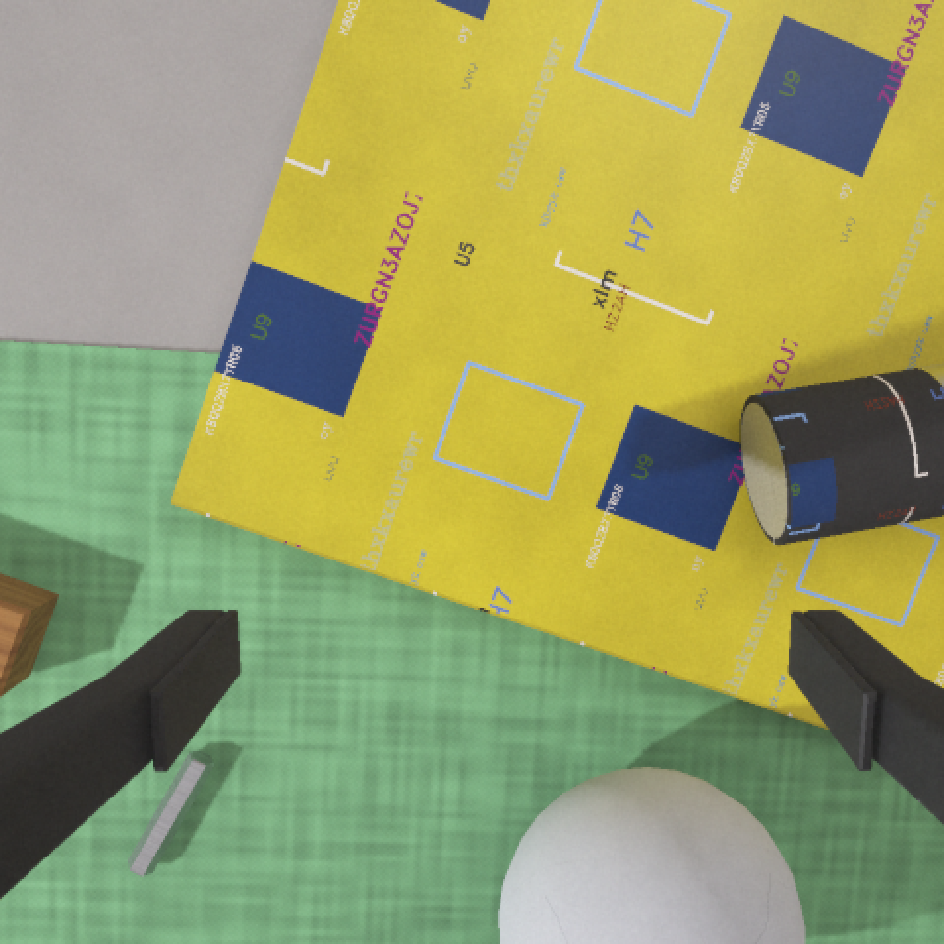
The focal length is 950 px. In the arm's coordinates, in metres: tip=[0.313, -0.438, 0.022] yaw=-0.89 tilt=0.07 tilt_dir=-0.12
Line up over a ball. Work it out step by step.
Ball: at (648, 868)
Spot straight below the gripper: (503, 566)
Offset right in the picture ≈ 0.027 m
Offset up in the picture ≈ -0.052 m
Picture right, in the arm's axes = (cos(yaw), sin(yaw)) = (cos(-0.89), sin(-0.89)) = (0.629, -0.777)
Picture up, in the arm's axes = (-sin(yaw), cos(yaw)) = (0.777, 0.629)
Move = offset right × picture right + offset up × picture up = 0.027 × (0.629, -0.777) + (-0.052) × (0.777, 0.629) = (-0.023, -0.054) m
Goal = tip + move = (0.313, -0.438) + (-0.023, -0.054) = (0.290, -0.492) m
Length of the move = √((-0.023)² + (-0.054)²) = 0.059 m
Lined up before moving (within 0.02 m)? 0.059 ≥ 0.02, so no
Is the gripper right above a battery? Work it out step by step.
Battery: at (907, 445)
Spot straight below the gripper: (503, 566)
Offset right in the picture ≈ 0.080 m
Offset up in the picture ≈ 0.030 m
Picture right, in the arm's axes = (cos(yaw), sin(yaw)) = (cos(-0.89), sin(-0.89)) = (0.629, -0.777)
Picture up, in the arm's axes = (-sin(yaw), cos(yaw)) = (0.777, 0.629)
Move = offset right × picture right + offset up × picture up = 0.080 × (0.629, -0.777) + 0.030 × (0.777, 0.629) = (0.074, -0.043) m
Goal = tip + move = (0.313, -0.438) + (0.074, -0.043) = (0.387, -0.481) m
Length of the move = √(0.074² + (-0.043)²) = 0.086 m
Lined up (within 0.02 m)? 0.086 ≥ 0.02, so no
